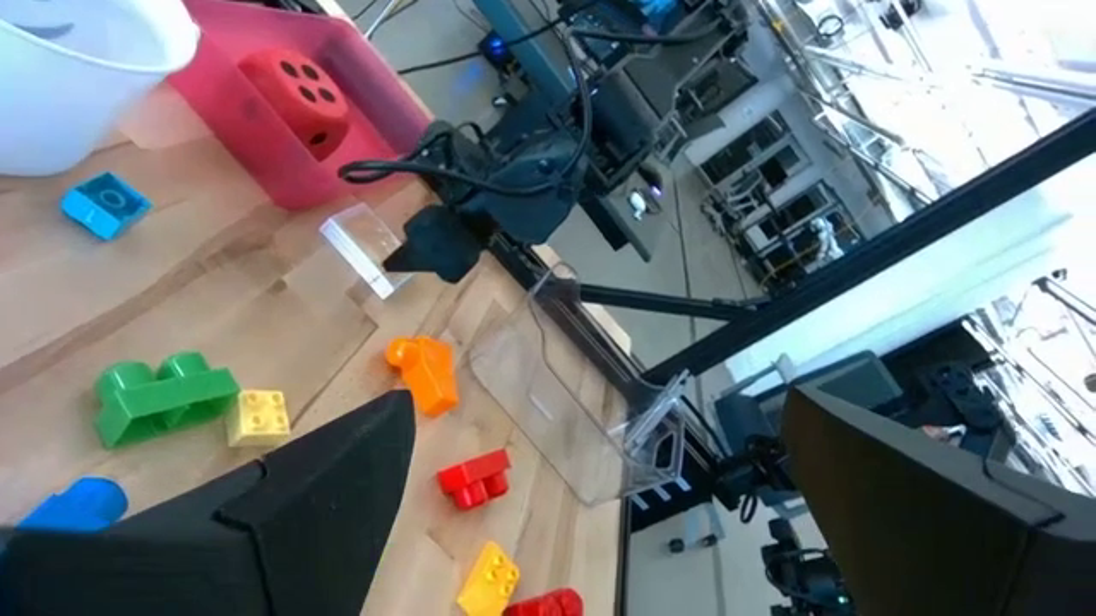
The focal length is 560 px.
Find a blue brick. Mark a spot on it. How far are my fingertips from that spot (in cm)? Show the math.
Where the fingertips would meet: pixel (604, 410), depth ≈ 11.0 cm
Blue brick: pixel (105, 204), depth ≈ 35.0 cm
Ahead = object depth - fingertip depth = 35.0 - 11.0 = 24.0 cm
Right of the fingertips ≈ -29.5 cm
Down from the fingertips ≈ -8.9 cm
Distance = √(ahead² + right² + down²) = √(24.0² + (-29.5)² + (-8.9)²) = 39.1 cm
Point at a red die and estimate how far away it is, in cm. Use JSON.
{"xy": [298, 88], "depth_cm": 47.9}
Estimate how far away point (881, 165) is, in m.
4.803
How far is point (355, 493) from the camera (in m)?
0.081
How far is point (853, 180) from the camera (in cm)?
488.5
